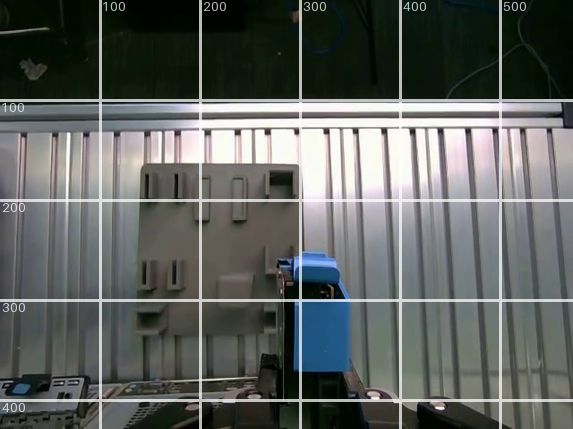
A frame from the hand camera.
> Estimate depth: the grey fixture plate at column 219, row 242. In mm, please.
approx. 447 mm
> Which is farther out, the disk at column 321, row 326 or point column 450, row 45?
point column 450, row 45
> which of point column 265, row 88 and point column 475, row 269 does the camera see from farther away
point column 265, row 88
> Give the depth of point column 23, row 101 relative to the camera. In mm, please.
approx. 1239 mm
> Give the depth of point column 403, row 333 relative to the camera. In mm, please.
approx. 461 mm
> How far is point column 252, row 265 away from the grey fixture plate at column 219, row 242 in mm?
approx. 50 mm
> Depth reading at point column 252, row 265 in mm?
approx. 448 mm
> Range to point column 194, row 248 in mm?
approx. 445 mm
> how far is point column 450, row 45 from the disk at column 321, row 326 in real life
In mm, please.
approx. 1542 mm
